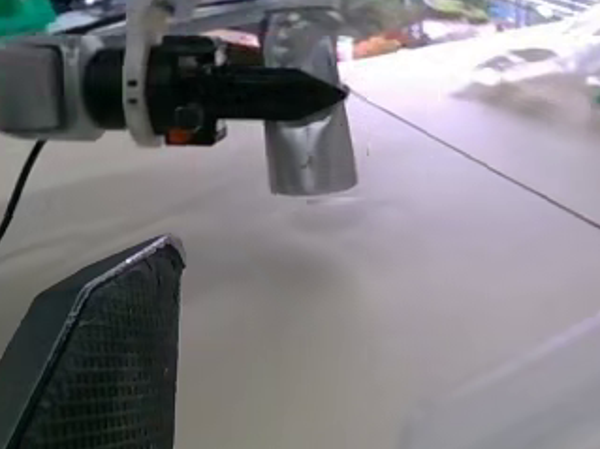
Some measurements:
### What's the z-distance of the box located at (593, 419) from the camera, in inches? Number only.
10.0

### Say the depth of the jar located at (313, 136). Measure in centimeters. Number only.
40.6

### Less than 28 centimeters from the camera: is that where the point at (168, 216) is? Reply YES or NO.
NO

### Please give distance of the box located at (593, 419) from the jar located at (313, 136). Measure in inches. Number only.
8.4

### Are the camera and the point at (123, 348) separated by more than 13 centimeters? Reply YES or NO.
NO

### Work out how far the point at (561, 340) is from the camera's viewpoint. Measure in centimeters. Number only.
29.8

